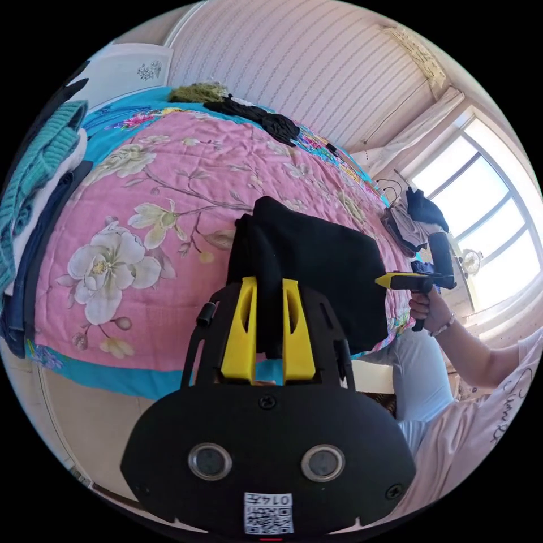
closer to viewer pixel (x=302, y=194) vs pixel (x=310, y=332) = pixel (x=310, y=332)
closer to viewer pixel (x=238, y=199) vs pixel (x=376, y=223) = pixel (x=238, y=199)
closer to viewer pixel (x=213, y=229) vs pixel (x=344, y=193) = pixel (x=213, y=229)
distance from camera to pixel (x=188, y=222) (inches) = 8.3
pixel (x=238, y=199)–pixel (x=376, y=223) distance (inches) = 28.2
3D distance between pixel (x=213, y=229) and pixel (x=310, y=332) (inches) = 8.4
